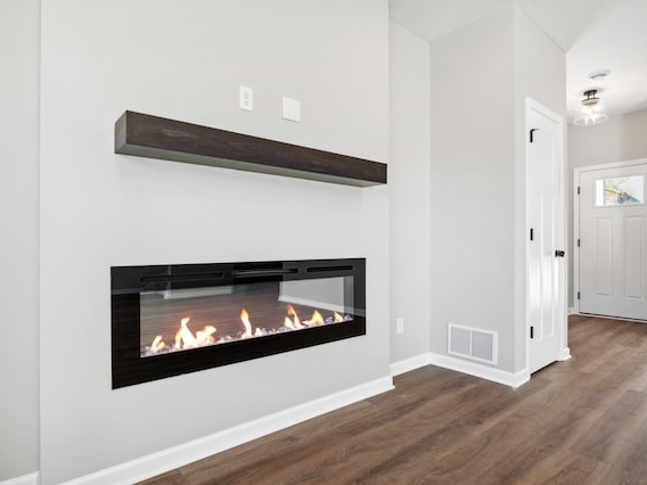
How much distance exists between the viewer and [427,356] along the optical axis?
11.1ft

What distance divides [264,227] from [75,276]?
2.96ft

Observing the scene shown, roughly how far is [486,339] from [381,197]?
55.6 inches

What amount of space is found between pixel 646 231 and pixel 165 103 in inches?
233

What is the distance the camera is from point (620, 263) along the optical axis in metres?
5.34

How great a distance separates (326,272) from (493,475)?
4.22ft

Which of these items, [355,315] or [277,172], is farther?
[355,315]

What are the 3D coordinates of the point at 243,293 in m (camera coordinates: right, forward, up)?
(-0.42, 2.04, -0.27)

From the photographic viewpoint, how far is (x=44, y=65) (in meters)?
1.46

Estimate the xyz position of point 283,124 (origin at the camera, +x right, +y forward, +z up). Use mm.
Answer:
(-224, 2147, 649)

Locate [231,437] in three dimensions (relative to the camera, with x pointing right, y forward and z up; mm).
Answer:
(-456, 1927, -968)

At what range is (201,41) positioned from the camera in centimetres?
183

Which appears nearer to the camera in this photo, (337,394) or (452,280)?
(337,394)

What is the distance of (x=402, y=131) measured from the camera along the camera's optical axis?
3202mm

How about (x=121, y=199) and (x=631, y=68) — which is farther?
(x=631, y=68)

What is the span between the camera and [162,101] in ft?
5.69

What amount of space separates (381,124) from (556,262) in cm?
207

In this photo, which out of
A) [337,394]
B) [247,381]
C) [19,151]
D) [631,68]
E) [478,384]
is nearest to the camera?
[19,151]

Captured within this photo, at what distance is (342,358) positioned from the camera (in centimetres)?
245

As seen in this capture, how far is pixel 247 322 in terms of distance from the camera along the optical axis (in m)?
2.09

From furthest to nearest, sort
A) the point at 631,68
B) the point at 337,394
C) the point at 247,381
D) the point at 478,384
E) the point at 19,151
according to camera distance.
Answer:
the point at 631,68 → the point at 478,384 → the point at 337,394 → the point at 247,381 → the point at 19,151

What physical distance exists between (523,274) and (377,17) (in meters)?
2.10

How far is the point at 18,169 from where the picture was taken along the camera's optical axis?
1485 millimetres
